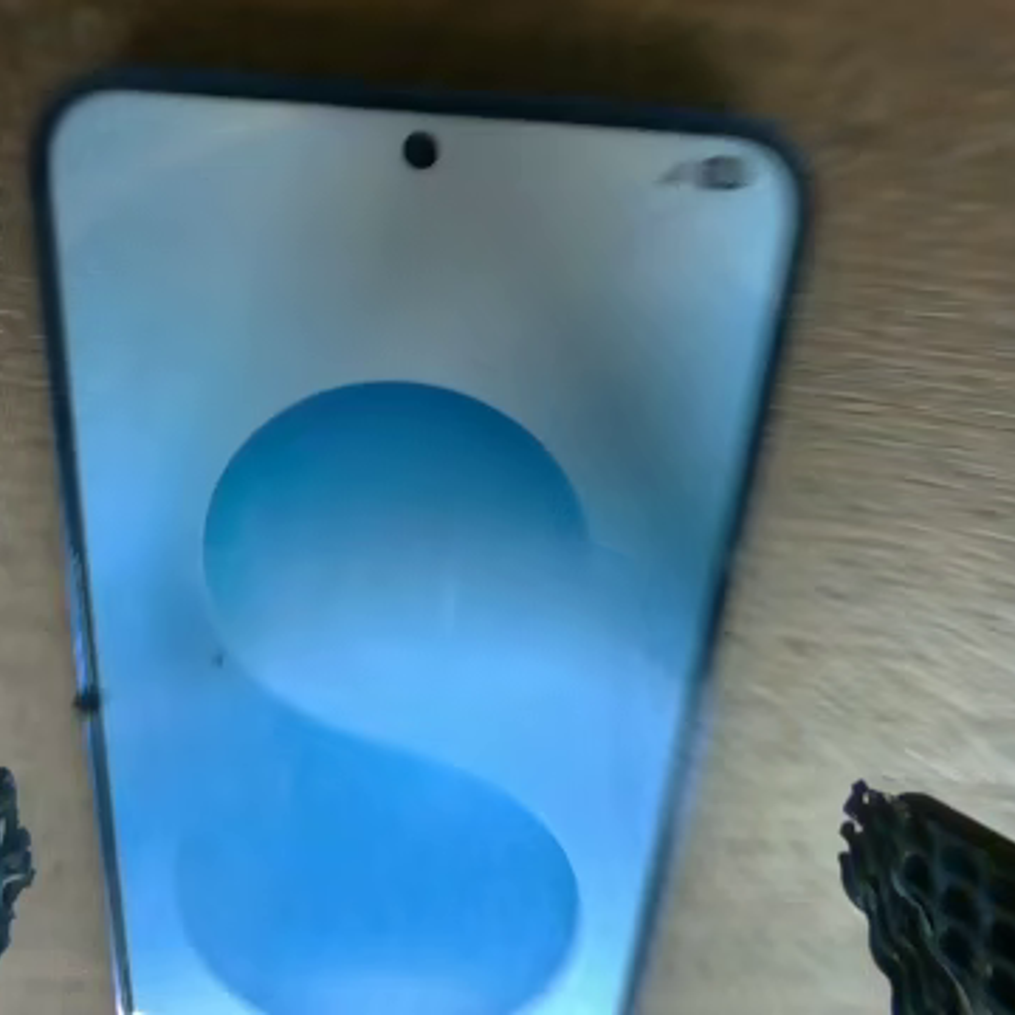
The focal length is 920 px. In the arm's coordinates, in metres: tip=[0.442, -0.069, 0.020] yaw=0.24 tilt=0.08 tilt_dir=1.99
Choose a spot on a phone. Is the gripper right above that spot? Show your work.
Phone: at (418, 300)
Where the gripper would land: (451, 715)
Gap right in the picture ≈ -0.004 m
Gap up in the picture ≈ 0.052 m
Picture right, in the arm's axes = (cos(yaw), sin(yaw)) = (cos(0.24), sin(0.24)) = (0.971, 0.238)
Picture up, in the arm's axes = (-sin(yaw), cos(yaw)) = (-0.238, 0.971)
Move = gap right × picture right + gap up × picture up = -0.004 × (0.971, 0.238) + 0.052 × (-0.238, 0.971) = (-0.016, 0.050) m
Target = tip + move = (0.442, -0.069) + (-0.016, 0.050) = (0.426, -0.019) m
Length of the move = √((-0.016)² + 0.050²) = 0.052 m
Lined up (within 0.02 m)? 0.052 ≥ 0.02, so no
